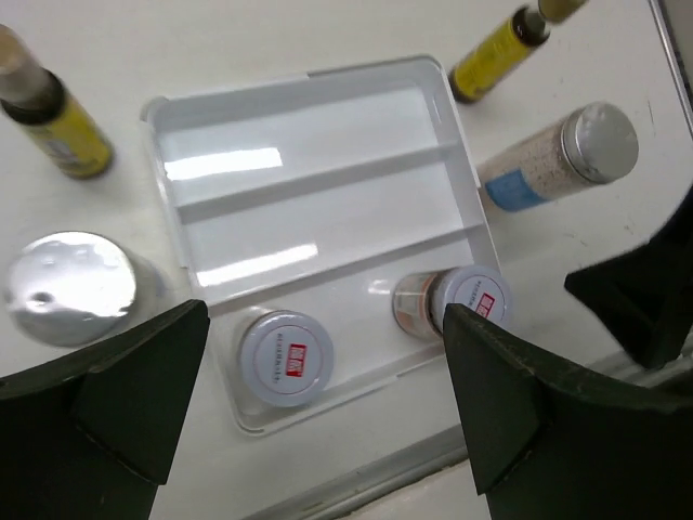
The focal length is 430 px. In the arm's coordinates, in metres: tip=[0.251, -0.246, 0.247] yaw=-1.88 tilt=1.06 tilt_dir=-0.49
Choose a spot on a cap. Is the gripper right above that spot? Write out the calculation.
Cap: pixel (70, 287)
Spot straight below the gripper: (269, 318)
Offset right in the picture ≈ -0.103 m
Offset up in the picture ≈ 0.012 m
Picture right, in the arm's axes = (cos(yaw), sin(yaw)) = (cos(-1.88), sin(-1.88)) = (-0.304, -0.953)
Picture up, in the arm's axes = (-sin(yaw), cos(yaw)) = (0.953, -0.304)
Move = offset right × picture right + offset up × picture up = -0.103 × (-0.304, -0.953) + 0.012 × (0.953, -0.304) = (0.043, 0.095) m
Goal = tip + move = (0.251, -0.246) + (0.043, 0.095) = (0.294, -0.151) m
Distance to move = √(0.043² + 0.095²) = 0.104 m
Lined up (within 0.02 m)? 0.104 ≥ 0.02, so no
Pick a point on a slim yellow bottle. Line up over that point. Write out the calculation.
Slim yellow bottle: pixel (37, 102)
Spot straight below the gripper: (269, 318)
Offset right in the picture ≈ -0.135 m
Offset up in the picture ≈ 0.118 m
Picture right, in the arm's axes = (cos(yaw), sin(yaw)) = (cos(-1.88), sin(-1.88)) = (-0.304, -0.953)
Picture up, in the arm's axes = (-sin(yaw), cos(yaw)) = (0.953, -0.304)
Move = offset right × picture right + offset up × picture up = -0.135 × (-0.304, -0.953) + 0.118 × (0.953, -0.304) = (0.153, 0.093) m
Goal = tip + move = (0.251, -0.246) + (0.153, 0.093) = (0.404, -0.153) m
Distance to move = √(0.153² + 0.093²) = 0.179 m
Lined up before the move (within 0.02 m)? 0.179 ≥ 0.02, so no
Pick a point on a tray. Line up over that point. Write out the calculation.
Tray: pixel (321, 186)
Spot straight below the gripper: (269, 318)
Offset right in the picture ≈ 0.057 m
Offset up in the picture ≈ 0.121 m
Picture right, in the arm's axes = (cos(yaw), sin(yaw)) = (cos(-1.88), sin(-1.88)) = (-0.304, -0.953)
Picture up, in the arm's axes = (-sin(yaw), cos(yaw)) = (0.953, -0.304)
Move = offset right × picture right + offset up × picture up = 0.057 × (-0.304, -0.953) + 0.121 × (0.953, -0.304) = (0.098, -0.091) m
Goal = tip + move = (0.251, -0.246) + (0.098, -0.091) = (0.349, -0.337) m
Distance to move = √(0.098² + (-0.091)²) = 0.134 m
Lined up before the move (within 0.02 m)? 0.134 ≥ 0.02, so no
